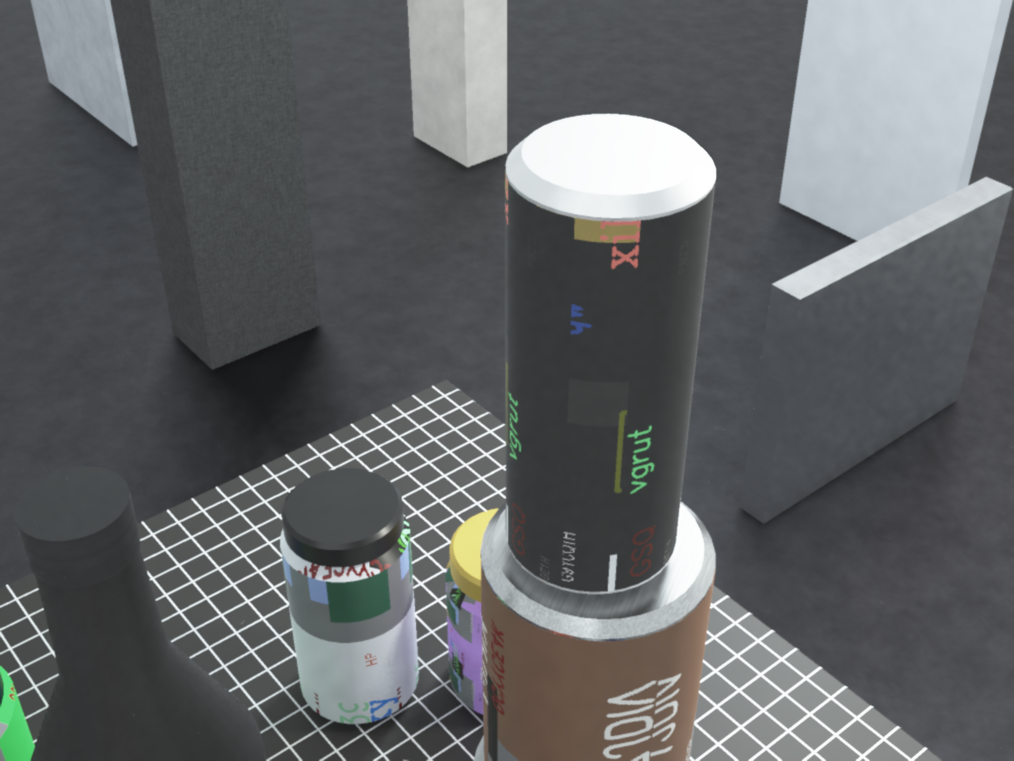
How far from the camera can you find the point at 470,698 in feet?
2.128

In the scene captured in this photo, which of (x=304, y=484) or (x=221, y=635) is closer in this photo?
(x=304, y=484)

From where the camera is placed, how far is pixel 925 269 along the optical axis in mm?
1997

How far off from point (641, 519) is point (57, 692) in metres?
0.180

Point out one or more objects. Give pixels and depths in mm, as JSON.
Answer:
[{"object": "can", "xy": [601, 344], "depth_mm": 321}]

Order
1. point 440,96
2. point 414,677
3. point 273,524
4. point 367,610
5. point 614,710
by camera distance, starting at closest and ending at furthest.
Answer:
1. point 614,710
2. point 367,610
3. point 414,677
4. point 273,524
5. point 440,96

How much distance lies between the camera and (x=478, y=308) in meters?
2.570

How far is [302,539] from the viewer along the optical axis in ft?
1.906

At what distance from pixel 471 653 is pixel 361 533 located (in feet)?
0.305

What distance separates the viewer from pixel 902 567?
1.978 metres

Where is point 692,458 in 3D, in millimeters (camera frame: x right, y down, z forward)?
(321, 134, 2191)

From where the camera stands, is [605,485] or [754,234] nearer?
[605,485]

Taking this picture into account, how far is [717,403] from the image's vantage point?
231.5 cm

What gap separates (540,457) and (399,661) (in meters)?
0.314

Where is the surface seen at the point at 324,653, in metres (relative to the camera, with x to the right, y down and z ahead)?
(-0.089, 0.133, 0.617)

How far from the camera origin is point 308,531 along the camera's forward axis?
0.584 meters

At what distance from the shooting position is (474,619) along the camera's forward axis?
0.611 metres

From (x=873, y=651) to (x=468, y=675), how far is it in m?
1.344
